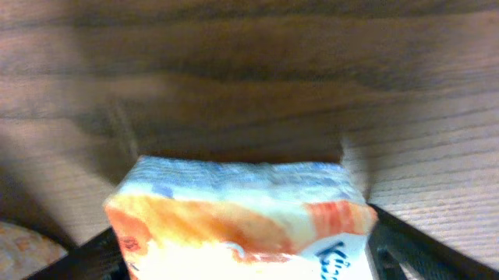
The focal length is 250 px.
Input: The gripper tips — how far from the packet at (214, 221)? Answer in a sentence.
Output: The packet at (214, 221) is located 35 mm from the end effector's fingertips.
